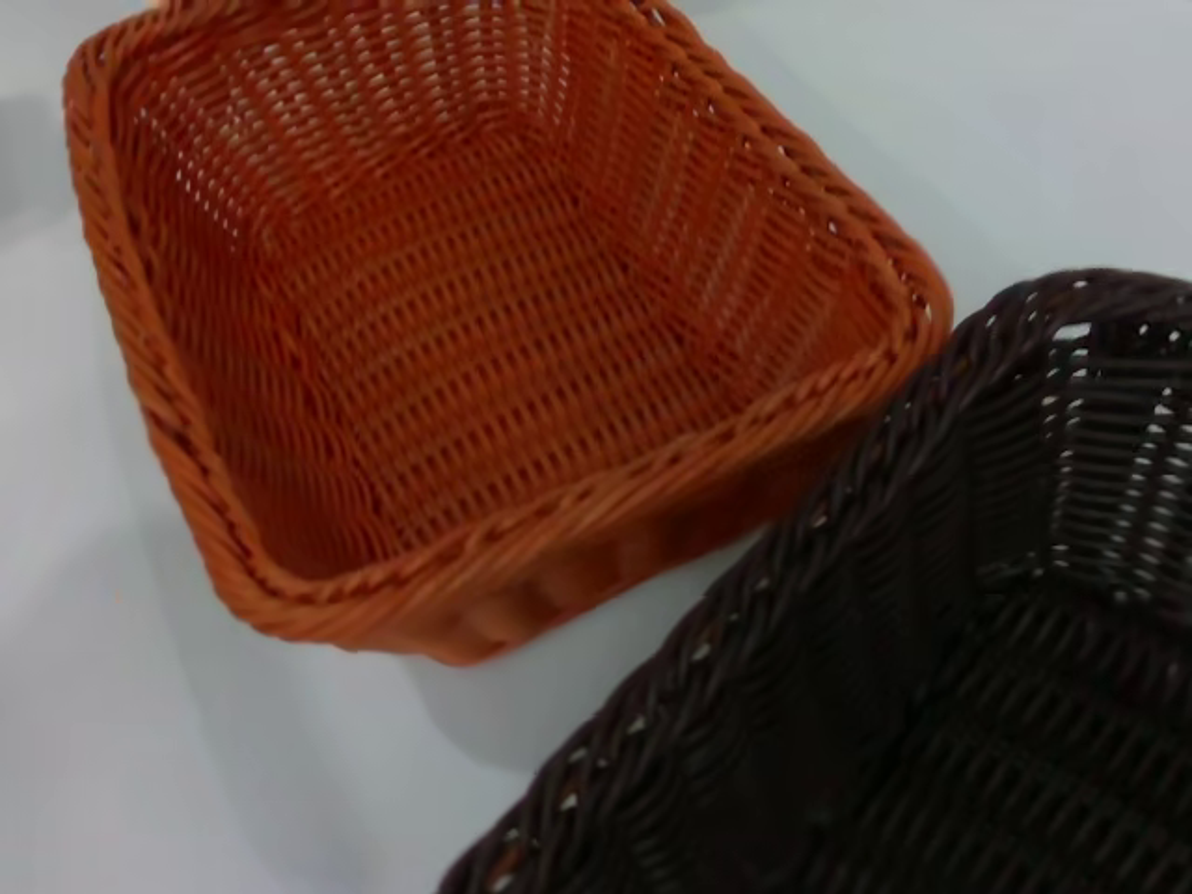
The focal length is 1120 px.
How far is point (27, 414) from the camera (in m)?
0.435
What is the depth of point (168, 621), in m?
0.369
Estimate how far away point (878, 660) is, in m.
0.274
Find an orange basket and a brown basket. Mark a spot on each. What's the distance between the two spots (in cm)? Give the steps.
Orange basket: at (466, 317), depth ≈ 41.9 cm
Brown basket: at (932, 688), depth ≈ 30.4 cm
Difference in the image plane ≈ 18.0 cm
Depth difference = 41.9 - 30.4 = 11.5 cm
Distance = sqrt(difference in the image plane^2 + depth difference^2) = sqrt(18.0^2 + 11.5^2) = 21.4 cm
